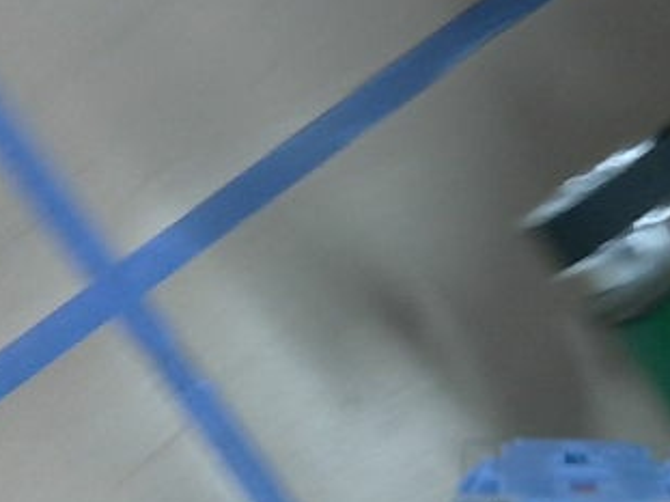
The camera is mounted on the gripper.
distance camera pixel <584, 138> 25.6cm.
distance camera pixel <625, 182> 19.9cm.
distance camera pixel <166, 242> 27.2cm.
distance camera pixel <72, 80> 27.2cm.
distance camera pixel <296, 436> 27.0cm.
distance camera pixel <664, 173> 20.0cm.
